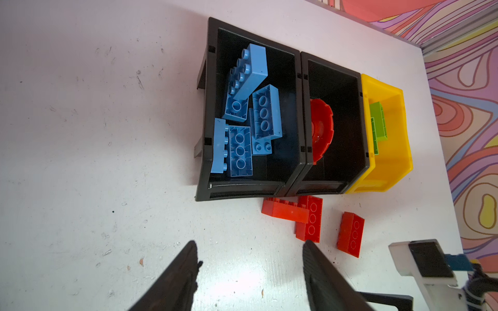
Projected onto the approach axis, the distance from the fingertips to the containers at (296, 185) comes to 0.13 meters.
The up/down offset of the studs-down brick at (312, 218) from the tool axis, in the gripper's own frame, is 0.12 meters down.
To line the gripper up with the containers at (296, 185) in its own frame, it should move 0.06 meters to the right and 0.06 meters down.
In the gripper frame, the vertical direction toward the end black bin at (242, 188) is down.
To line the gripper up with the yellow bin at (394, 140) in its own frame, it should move 0.28 meters to the right and 0.04 meters down.
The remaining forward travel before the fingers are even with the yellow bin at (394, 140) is 0.25 meters.
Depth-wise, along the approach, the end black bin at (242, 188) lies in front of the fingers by 0.11 meters.
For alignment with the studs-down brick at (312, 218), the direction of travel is right.
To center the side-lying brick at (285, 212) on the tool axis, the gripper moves 0.05 meters to the right and 0.09 meters down.
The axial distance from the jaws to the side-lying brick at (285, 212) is 0.12 meters.
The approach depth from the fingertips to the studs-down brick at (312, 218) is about 0.14 meters.
